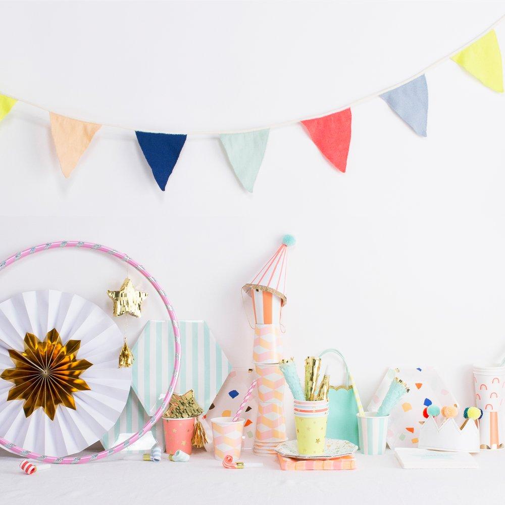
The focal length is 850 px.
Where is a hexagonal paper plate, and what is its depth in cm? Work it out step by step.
Pixel: (192, 364)
Opposite edges: (133, 366), (226, 360)
Size in pixels = √((226 - 133)² + (366 - 360)²) = 93 px
Physical size ≈ 21.4 cm
Depth = focal length · physical size / size in pixels = 850 · 21.4 / 93 = 195.6 cm
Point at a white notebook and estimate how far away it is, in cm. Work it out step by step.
Pixel: (433, 459)
Opposite edges: (396, 456), (476, 462)
Size in pixels = √((476 - 396)² + (462 - 456)²) = 80 px
Physical size ≈ 16.5 cm
Depth = focal length · physical size / size in pixels = 850 · 16.5 / 80 = 175.3 cm
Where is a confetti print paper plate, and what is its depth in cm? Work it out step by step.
Pixel: (329, 449)
Opposite edges: (276, 450), (357, 448)
Size in pixels = √((357 - 276)² + (450 - 448)²) = 81 px
Physical size ≈ 16.9 cm
Depth = focal length · physical size / size in pixels = 850 · 16.9 / 81 = 177.3 cm
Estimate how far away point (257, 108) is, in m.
1.984
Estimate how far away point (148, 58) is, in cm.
198.8
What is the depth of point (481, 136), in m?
1.974
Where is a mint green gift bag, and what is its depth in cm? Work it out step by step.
Pixel: (341, 407)
Opposite edges: (335, 349), (344, 440)
Size in pixels = √((344 - 335)² + (440 - 349)²) = 91 px
Physical size ≈ 20.3 cm
Depth = focal length · physical size / size in pixels = 850 · 20.3 / 91 = 189.6 cm
